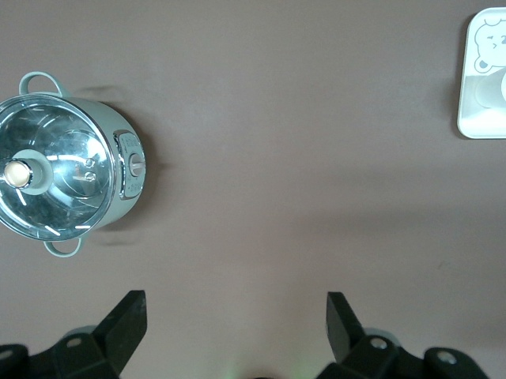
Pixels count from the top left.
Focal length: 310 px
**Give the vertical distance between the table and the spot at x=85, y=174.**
about 61 mm

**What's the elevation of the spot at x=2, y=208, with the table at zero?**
about 129 mm

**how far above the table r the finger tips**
about 454 mm

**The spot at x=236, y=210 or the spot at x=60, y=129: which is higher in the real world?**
the spot at x=60, y=129

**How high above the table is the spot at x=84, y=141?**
about 56 mm

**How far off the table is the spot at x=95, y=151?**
about 59 mm

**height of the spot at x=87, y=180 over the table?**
about 63 mm

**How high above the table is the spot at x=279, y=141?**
about 0 mm

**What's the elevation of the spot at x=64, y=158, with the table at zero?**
about 61 mm

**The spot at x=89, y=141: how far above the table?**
about 57 mm

